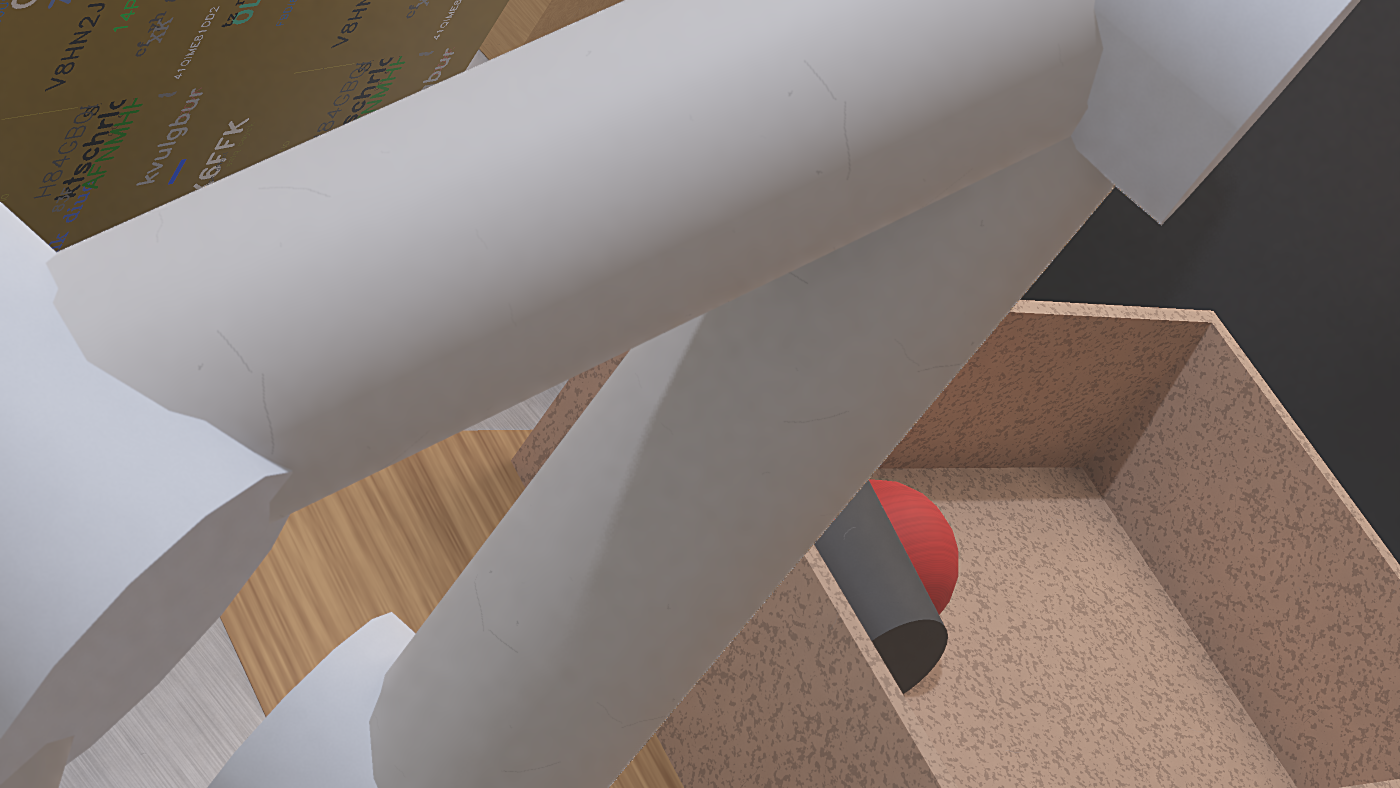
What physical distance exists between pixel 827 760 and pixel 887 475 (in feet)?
1.059

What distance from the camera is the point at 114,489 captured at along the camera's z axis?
1.770 feet

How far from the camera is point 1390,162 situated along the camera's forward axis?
57.55 inches

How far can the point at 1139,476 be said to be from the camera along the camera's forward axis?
143.1 cm

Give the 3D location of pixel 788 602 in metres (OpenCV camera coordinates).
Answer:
(0.036, 0.084, 1.069)

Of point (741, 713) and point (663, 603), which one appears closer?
point (663, 603)

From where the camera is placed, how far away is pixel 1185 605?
4.616ft

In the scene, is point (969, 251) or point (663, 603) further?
point (663, 603)

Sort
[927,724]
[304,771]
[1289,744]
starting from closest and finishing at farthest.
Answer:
1. [304,771]
2. [927,724]
3. [1289,744]

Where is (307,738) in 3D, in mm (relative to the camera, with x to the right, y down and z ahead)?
(-117, 103, 792)

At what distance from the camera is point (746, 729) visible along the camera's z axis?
1086 mm

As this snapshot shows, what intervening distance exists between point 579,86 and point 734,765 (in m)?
0.546

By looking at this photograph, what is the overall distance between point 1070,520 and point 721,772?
1.251 ft

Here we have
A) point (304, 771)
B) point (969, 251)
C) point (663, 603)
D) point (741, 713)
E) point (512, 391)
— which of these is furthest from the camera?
point (741, 713)

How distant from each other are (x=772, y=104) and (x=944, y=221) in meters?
0.086

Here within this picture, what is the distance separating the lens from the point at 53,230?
1494 mm

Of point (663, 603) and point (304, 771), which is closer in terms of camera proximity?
point (663, 603)

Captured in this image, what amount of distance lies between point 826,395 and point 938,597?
518 millimetres

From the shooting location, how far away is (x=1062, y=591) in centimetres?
136.4

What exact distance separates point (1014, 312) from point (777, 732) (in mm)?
307

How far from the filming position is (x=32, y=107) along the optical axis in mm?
1385

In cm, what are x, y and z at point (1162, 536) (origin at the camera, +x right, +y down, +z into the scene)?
(24.7, 7.6, 141.9)

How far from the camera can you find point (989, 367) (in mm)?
1324
